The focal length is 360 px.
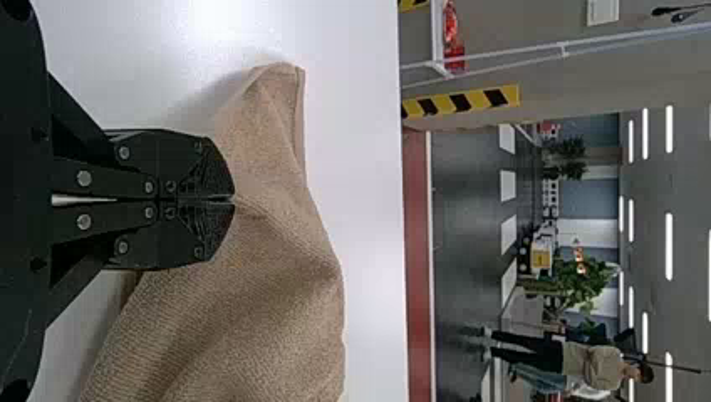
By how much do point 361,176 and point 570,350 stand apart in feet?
15.966

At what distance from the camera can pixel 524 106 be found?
6.650ft

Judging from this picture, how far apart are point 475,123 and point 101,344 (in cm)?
260.4

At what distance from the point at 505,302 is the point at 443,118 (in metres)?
5.302

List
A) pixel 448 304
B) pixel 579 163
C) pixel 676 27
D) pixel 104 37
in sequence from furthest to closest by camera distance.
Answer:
pixel 579 163 → pixel 448 304 → pixel 676 27 → pixel 104 37

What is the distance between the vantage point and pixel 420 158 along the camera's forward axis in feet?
9.554

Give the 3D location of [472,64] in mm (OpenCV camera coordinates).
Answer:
(611, -710, 1900)

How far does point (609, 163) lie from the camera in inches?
489.36

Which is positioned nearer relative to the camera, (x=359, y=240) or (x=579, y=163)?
(x=359, y=240)

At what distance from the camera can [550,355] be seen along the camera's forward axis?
4.329m

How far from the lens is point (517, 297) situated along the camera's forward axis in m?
7.513

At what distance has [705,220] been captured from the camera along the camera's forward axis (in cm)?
509.2

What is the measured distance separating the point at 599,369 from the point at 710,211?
2.876 m

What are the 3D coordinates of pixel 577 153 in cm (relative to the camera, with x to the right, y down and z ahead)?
(794.5, -165.5, 1291.1)

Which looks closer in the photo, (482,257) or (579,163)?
(482,257)

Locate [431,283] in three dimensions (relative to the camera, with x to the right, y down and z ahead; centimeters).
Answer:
(65.7, 73.2, 314.0)

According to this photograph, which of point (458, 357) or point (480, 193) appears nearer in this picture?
point (458, 357)

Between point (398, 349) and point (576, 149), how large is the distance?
14795 mm

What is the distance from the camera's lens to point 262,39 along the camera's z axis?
325 millimetres

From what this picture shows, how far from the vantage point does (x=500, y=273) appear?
6222mm

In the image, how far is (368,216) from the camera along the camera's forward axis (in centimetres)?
47.0

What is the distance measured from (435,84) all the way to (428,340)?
6.960 ft

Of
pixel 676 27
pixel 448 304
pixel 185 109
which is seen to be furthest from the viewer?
pixel 448 304
